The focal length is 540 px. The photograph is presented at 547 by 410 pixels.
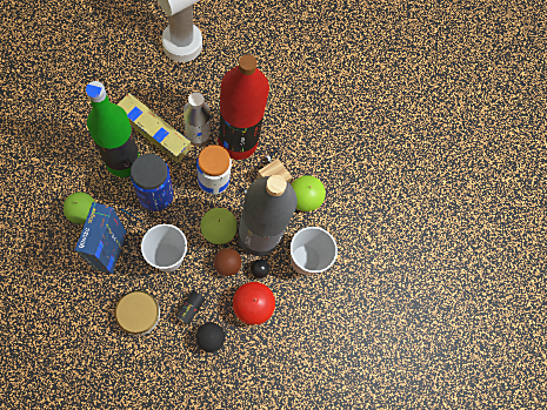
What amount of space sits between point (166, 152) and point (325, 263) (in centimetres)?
41.1

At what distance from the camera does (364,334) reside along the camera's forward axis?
3.574ft

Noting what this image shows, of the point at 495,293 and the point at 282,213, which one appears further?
the point at 495,293

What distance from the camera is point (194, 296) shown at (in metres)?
1.04

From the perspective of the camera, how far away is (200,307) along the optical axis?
1048mm

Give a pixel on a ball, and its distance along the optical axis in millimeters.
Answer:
[227,262], 1045 millimeters

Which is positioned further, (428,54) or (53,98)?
(428,54)

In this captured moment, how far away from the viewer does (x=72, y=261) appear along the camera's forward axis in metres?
1.06

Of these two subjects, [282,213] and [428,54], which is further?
[428,54]

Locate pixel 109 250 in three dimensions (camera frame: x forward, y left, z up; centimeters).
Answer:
(99.4, 31.0, -8.7)

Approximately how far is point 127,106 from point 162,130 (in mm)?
97

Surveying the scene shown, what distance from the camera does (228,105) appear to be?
0.97 metres

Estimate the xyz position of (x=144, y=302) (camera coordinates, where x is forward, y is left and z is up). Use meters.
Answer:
(1.022, 0.251, -0.189)

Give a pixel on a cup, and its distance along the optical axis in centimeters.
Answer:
[312, 250], 112.7 centimeters

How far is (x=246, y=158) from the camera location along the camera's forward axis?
1.18m

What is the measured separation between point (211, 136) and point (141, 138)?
0.15 metres

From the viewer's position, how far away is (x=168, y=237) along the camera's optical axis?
3.485 ft

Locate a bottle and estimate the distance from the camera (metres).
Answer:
(242,108), 0.958 metres

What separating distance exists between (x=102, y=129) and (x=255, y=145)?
34.0 cm

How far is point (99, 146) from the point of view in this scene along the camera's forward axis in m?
0.99
